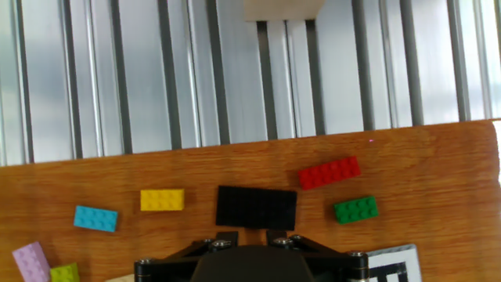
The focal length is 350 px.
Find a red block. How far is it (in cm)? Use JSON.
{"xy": [330, 172], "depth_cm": 27.9}
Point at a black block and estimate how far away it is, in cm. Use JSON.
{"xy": [257, 207], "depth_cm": 28.4}
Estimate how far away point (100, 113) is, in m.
0.290
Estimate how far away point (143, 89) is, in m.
0.291
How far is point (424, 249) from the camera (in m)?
0.292
